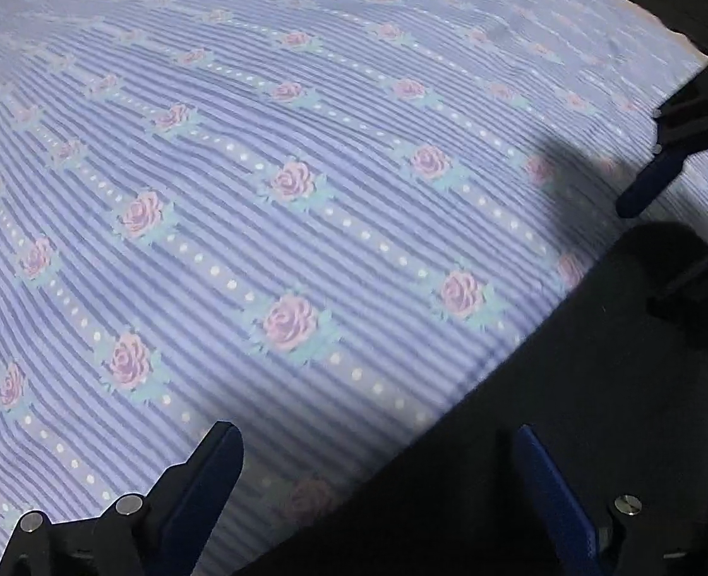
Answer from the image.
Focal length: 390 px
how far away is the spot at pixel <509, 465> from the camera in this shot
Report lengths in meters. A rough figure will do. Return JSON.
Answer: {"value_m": 0.12}
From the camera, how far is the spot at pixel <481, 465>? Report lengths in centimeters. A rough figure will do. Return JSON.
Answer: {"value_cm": 12}
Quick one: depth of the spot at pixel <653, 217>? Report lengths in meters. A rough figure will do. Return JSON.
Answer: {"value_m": 0.18}
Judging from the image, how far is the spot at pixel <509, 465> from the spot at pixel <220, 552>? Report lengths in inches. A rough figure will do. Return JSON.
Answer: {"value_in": 4}
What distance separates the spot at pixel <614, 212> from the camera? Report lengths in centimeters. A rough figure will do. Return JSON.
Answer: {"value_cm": 18}
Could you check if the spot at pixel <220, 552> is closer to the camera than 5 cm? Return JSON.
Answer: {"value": false}
